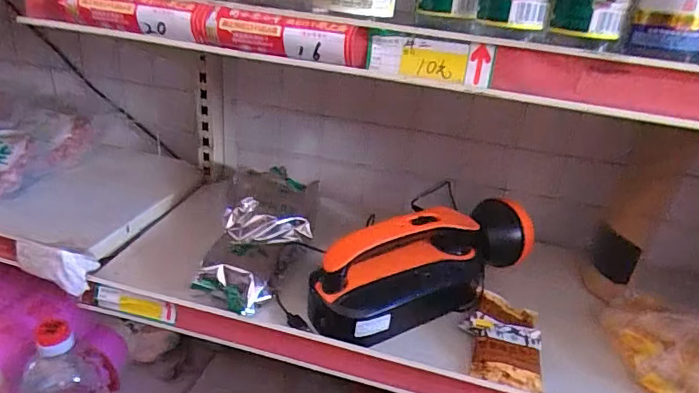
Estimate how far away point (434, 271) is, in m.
0.51
